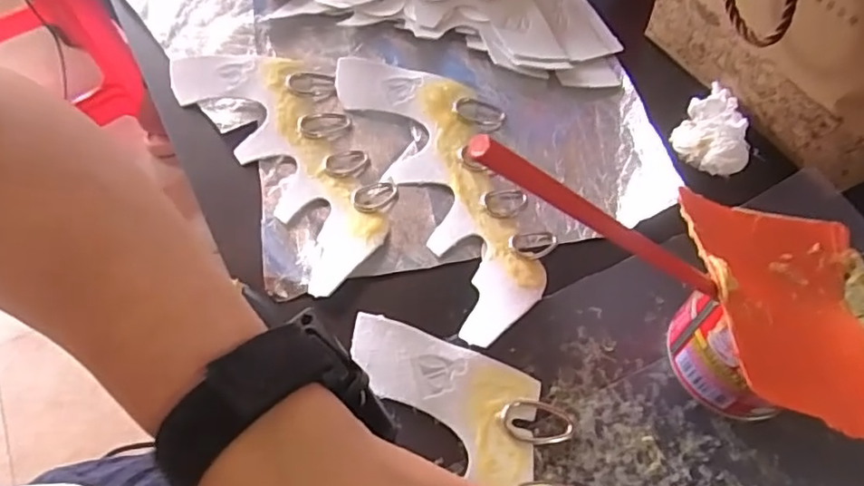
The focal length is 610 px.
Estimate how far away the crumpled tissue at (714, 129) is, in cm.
37.2
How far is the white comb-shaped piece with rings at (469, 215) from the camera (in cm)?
36.5
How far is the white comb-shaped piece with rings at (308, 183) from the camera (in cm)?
38.1
